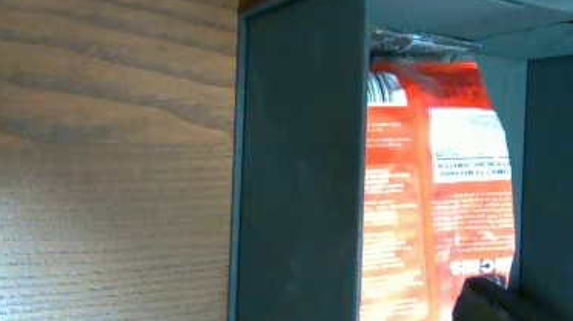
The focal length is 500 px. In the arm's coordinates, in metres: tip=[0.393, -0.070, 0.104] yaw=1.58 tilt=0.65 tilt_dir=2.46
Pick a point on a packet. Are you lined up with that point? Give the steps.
Packet: pixel (437, 169)
Where the gripper would land if lowered straight down: (92, 214)
Gap right in the picture ≈ 0.131 m
Gap up in the picture ≈ 0.019 m
Picture right, in the arm's axes = (cos(yaw), sin(yaw)) = (cos(1.58), sin(1.58)) = (-0.009, 1.000)
Picture up, in the arm's axes = (-sin(yaw), cos(yaw)) = (-1.000, -0.009)
Move = gap right * picture right + gap up * picture up = 0.131 * (-0.009, 1.000) + 0.019 * (-1.000, -0.009) = (-0.020, 0.131) m
New position = tip + move = (0.393, -0.070) + (-0.020, 0.131) = (0.373, 0.061) m
Length of the move = sqrt((-0.020)^2 + 0.131^2) = 0.133 m
Lined up (within 0.02 m)? 0.133 >= 0.02, so no
